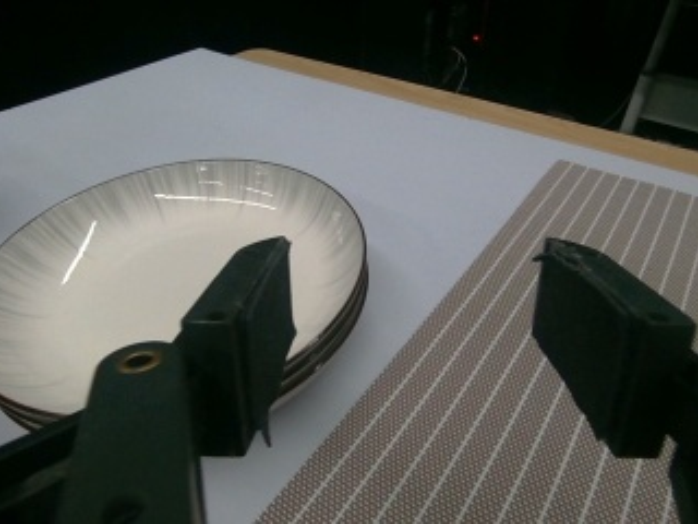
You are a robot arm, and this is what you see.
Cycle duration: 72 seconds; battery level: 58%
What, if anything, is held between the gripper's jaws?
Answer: The gripper isn't holding anything.
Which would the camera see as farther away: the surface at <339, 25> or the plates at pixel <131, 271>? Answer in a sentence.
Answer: I think the surface at <339, 25>.
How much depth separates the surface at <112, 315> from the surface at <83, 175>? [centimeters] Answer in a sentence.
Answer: I'd say 13.1 cm.
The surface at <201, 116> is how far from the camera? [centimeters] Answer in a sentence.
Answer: The camera is 46.9 cm from the surface at <201, 116>.
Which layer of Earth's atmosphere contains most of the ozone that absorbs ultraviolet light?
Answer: Most of that ozone is in the stratosphere.
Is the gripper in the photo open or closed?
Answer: The gripper is open.
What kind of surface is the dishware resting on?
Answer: A white tabletop
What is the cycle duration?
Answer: The cycle duration is 72 seconds.
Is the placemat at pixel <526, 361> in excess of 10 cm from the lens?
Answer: Yes.
